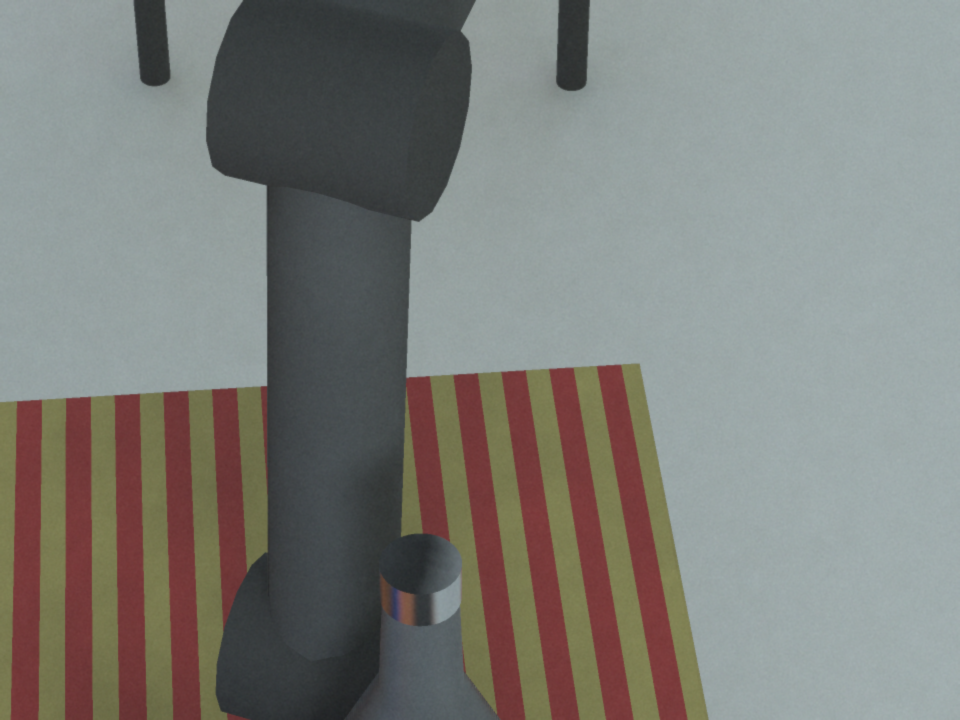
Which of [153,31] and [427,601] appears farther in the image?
[153,31]

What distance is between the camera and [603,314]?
256.2cm

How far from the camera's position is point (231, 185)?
2679 mm

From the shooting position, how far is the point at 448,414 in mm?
1583

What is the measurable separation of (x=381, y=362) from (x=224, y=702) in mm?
190

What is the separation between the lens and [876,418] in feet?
8.120

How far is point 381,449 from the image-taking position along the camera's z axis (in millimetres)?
1166

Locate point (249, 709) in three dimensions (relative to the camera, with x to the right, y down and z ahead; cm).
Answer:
(-9.4, 14.3, 124.6)

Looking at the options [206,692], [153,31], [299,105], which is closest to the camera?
[299,105]

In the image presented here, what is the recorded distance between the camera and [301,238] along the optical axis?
110.0cm

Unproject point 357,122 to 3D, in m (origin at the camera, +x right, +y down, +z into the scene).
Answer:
(-0.042, -0.082, 1.055)

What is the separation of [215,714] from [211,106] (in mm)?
449

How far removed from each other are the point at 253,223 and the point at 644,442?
112.1 cm

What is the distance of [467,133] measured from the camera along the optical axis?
107.63 inches

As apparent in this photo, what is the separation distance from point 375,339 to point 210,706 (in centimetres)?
36.6

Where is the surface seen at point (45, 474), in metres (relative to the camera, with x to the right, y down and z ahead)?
(-0.220, 0.058, 1.549)

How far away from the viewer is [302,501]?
1.177 meters

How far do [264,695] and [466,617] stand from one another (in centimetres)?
25.8

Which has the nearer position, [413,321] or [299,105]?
[299,105]

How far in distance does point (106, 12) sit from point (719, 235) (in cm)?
63.8

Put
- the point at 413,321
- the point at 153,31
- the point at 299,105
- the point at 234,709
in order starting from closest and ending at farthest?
the point at 299,105
the point at 234,709
the point at 413,321
the point at 153,31

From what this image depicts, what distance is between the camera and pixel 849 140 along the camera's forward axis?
2731 mm
